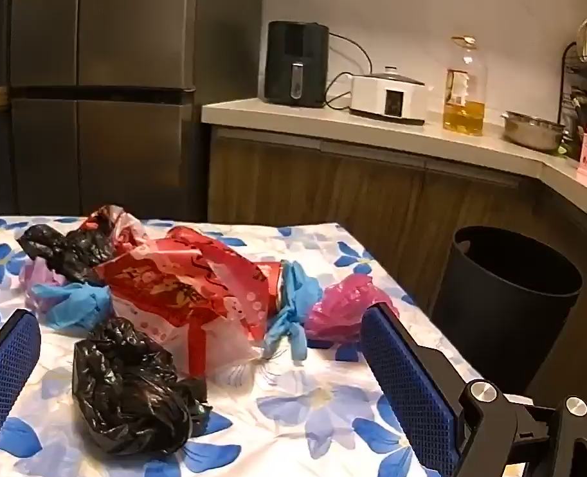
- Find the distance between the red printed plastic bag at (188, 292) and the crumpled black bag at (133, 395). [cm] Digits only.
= 10.0
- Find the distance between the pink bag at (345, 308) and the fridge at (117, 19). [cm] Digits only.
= 96.9
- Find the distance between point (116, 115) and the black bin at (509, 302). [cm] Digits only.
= 102.7
